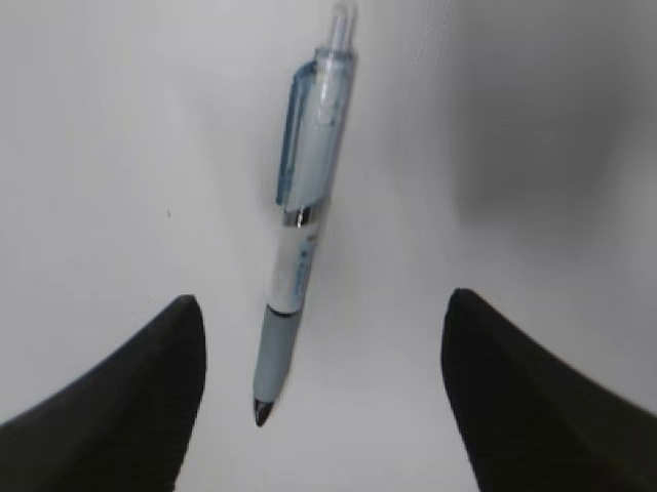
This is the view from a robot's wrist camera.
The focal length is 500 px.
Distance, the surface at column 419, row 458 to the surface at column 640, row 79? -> 16.0 cm.
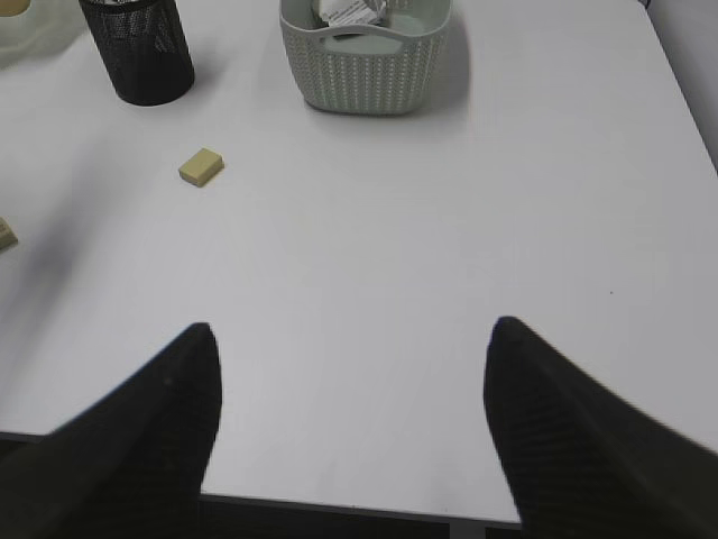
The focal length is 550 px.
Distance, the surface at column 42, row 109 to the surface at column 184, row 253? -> 23.9 cm.
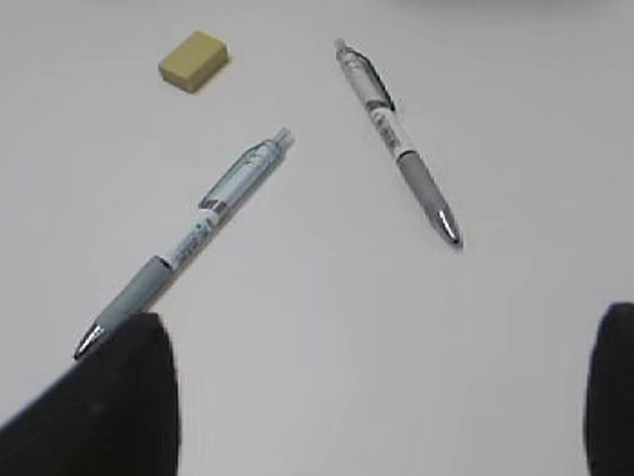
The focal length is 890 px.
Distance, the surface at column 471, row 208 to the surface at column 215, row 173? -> 12.6 cm.
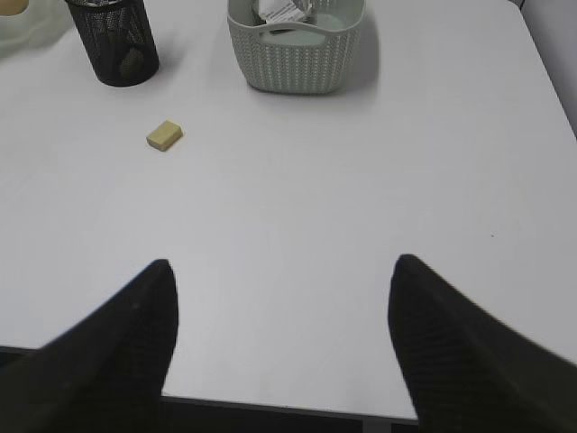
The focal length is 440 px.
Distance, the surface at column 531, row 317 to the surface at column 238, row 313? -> 23.4 cm.
